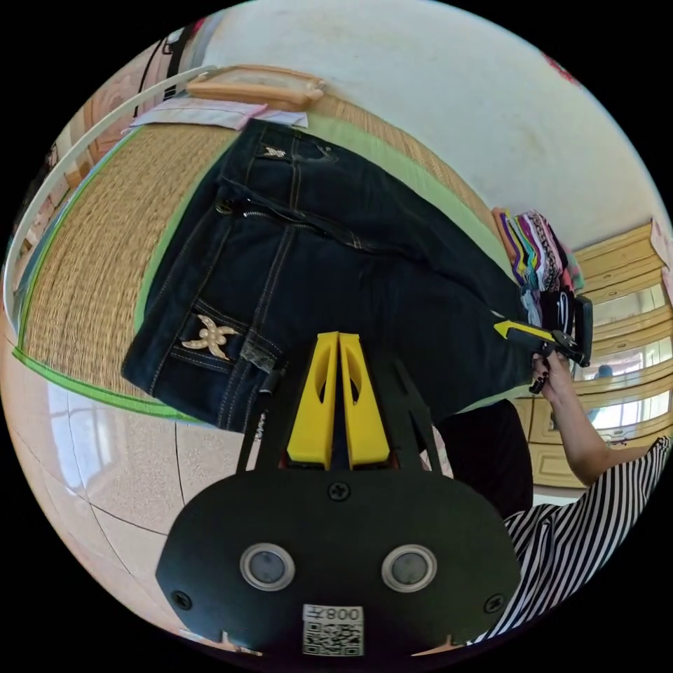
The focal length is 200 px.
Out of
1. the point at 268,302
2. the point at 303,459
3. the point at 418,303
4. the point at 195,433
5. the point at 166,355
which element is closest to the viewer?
the point at 303,459

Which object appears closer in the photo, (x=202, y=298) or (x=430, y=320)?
(x=202, y=298)

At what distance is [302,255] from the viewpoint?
25.8 centimetres

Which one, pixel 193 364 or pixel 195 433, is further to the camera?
pixel 195 433

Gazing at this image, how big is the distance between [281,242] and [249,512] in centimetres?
28.6

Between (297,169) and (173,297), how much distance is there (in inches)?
11.05

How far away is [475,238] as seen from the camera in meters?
0.615

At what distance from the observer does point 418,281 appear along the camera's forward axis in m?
0.351

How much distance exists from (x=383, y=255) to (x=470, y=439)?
64.2 cm

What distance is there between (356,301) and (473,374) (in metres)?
0.338

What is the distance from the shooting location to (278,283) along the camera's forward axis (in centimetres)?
24.1

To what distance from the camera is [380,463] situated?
6.2 centimetres

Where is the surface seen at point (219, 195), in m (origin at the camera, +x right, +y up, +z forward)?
(-0.174, 0.217, 0.206)

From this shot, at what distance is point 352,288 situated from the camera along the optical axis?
0.283 meters

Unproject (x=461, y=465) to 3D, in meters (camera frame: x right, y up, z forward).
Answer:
(0.414, -0.407, 0.513)

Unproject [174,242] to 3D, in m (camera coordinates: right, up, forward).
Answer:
(-0.209, 0.129, 0.177)

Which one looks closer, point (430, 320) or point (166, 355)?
point (166, 355)

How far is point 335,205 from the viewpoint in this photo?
0.283m

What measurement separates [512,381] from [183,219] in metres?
0.930

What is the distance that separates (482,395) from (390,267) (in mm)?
384

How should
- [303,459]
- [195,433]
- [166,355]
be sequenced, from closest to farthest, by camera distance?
[303,459], [166,355], [195,433]

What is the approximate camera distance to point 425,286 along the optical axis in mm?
356

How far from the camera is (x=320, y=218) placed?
0.886 feet
